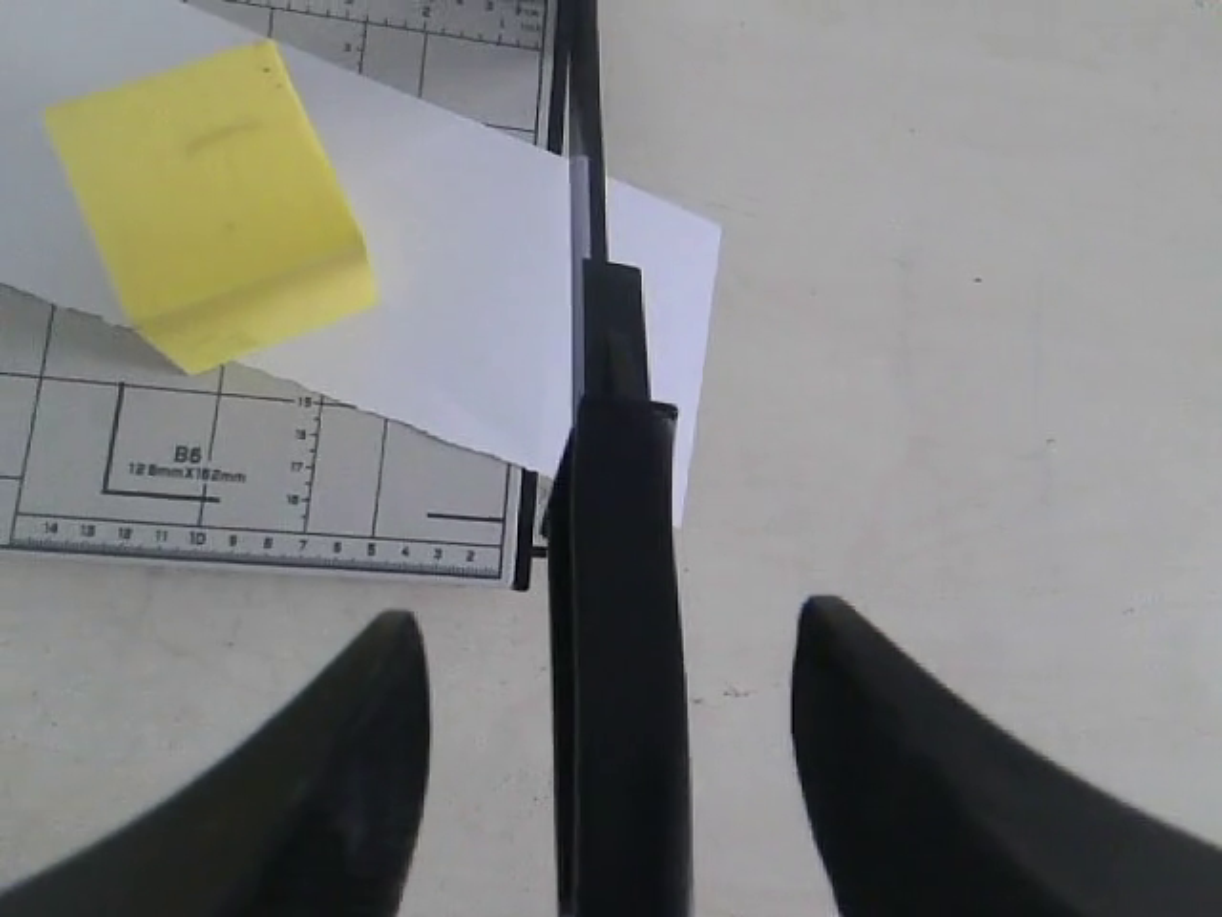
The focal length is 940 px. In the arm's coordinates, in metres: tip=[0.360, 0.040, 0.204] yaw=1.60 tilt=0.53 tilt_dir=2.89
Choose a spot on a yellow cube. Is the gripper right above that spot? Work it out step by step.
Yellow cube: pixel (201, 176)
Where the gripper would land: (499, 606)
Gap right in the image ≈ -0.086 m
Gap up in the image ≈ 0.112 m
Image right, in the arm's axes = (cos(yaw), sin(yaw)) = (cos(1.60), sin(1.60)) = (-0.029, 1.000)
Image up, in the arm's axes = (-sin(yaw), cos(yaw)) = (-1.000, -0.029)
Move = gap right × image right + gap up × image up = -0.086 × (-0.029, 1.000) + 0.112 × (-1.000, -0.029) = (-0.110, -0.089) m
Target = tip + move = (0.360, 0.040) + (-0.110, -0.089) = (0.250, -0.049) m
Distance to move = √((-0.110)² + (-0.089)²) = 0.141 m
Lined up (within 0.02 m)? 0.141 ≥ 0.02, so no
